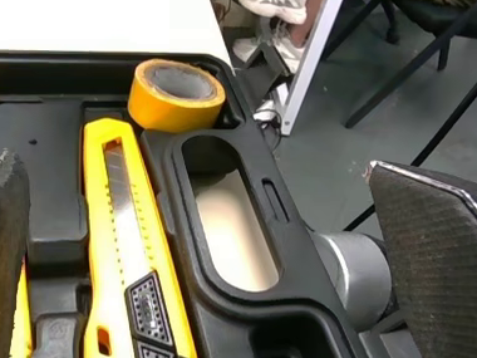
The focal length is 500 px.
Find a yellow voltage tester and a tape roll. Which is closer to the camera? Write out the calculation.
Yellow voltage tester: at (139, 354), depth: about 15.7 cm
Tape roll: at (176, 97), depth: about 24.0 cm
Compare the depths: 15.7 < 24.0
Closer to the camera: yellow voltage tester
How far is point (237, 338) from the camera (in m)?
0.17
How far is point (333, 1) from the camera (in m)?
1.17
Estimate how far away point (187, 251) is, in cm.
18.4
